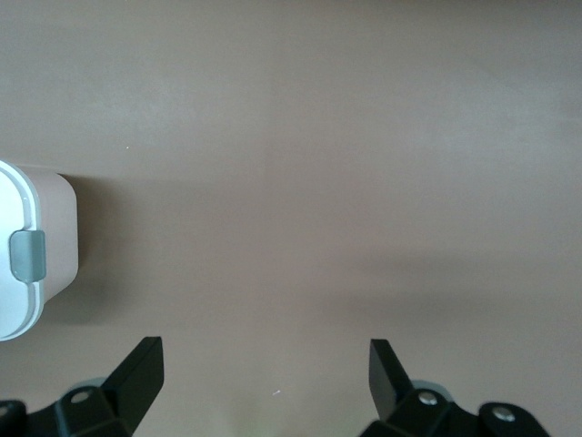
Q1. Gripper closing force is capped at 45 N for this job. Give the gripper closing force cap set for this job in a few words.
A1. 45 N

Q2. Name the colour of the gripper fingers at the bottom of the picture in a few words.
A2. black

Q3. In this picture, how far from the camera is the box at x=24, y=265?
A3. 43.0 cm

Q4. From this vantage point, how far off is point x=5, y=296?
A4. 43.9 cm

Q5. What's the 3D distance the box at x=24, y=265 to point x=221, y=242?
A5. 26.6 cm

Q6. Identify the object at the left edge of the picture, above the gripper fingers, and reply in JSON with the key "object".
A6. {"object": "lidded plastic container"}

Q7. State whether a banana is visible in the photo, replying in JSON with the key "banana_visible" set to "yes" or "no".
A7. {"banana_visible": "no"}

